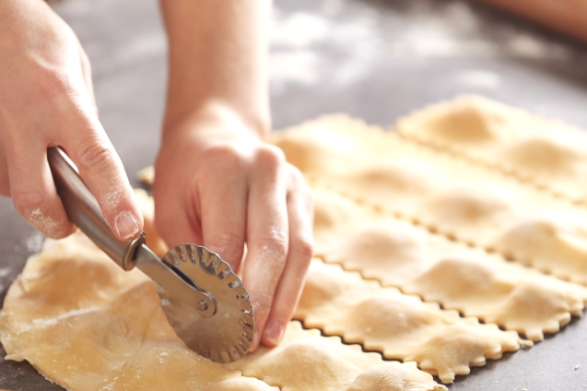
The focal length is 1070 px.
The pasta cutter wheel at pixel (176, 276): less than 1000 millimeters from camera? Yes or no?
yes

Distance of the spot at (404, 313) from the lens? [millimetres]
668

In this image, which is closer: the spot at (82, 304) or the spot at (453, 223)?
spot at (82, 304)

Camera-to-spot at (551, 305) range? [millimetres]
681

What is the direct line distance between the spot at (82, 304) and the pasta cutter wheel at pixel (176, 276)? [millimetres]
105

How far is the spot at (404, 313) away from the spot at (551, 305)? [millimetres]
96

